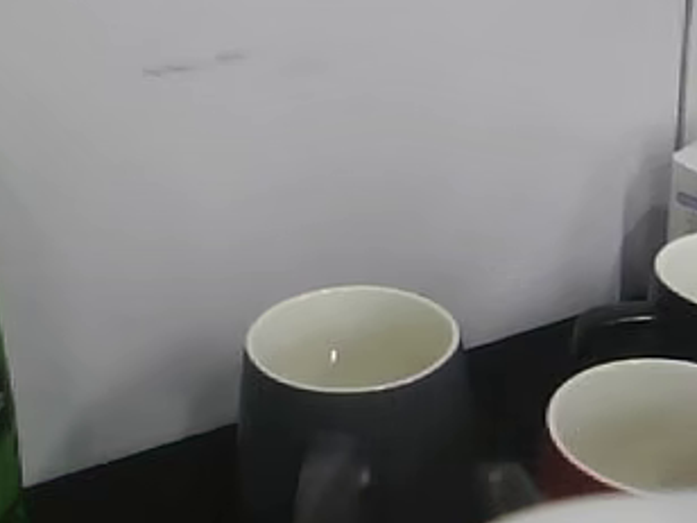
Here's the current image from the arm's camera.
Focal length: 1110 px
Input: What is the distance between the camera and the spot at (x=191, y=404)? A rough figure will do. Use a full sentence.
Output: Along the camera's viewing axis, the spot at (x=191, y=404) is 494mm out.
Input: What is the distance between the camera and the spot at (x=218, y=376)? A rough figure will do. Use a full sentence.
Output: Along the camera's viewing axis, the spot at (x=218, y=376) is 496mm out.
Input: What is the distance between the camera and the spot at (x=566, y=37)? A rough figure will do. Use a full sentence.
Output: Along the camera's viewing axis, the spot at (x=566, y=37) is 513mm out.
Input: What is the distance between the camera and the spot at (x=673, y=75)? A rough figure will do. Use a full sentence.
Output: Along the camera's viewing axis, the spot at (x=673, y=75) is 549mm out.
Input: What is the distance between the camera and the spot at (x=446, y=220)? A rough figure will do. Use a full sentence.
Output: Along the camera's viewing axis, the spot at (x=446, y=220) is 522mm out.
